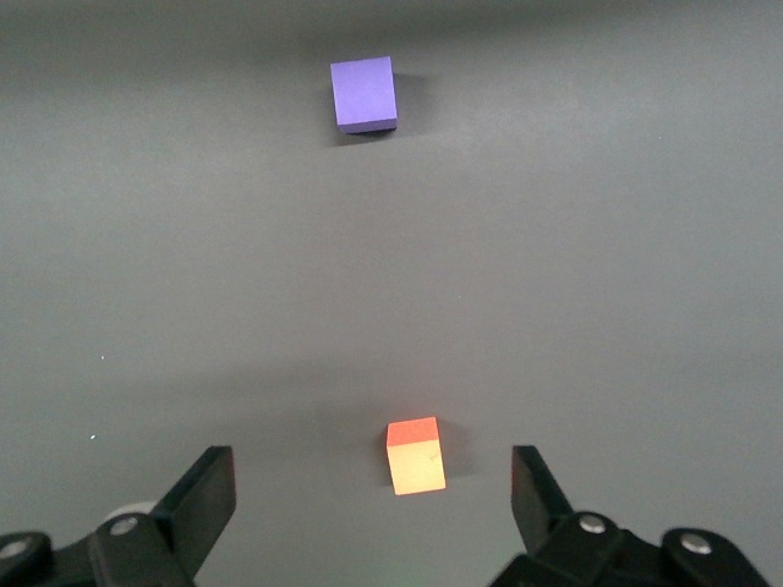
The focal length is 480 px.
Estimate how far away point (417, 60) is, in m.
0.519
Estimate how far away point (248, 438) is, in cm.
60.4
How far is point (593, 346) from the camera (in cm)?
57.3
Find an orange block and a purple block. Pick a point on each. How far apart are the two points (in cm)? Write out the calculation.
Orange block: at (415, 455), depth ≈ 53.9 cm
Purple block: at (365, 93), depth ≈ 47.0 cm
Offset across the image ≈ 38.8 cm
Depth offset = 53.9 - 47.0 = 6.9 cm
Total distance = sqrt(offset across the image^2 + depth offset^2) = sqrt(38.8^2 + 6.9^2) = 39.4 cm
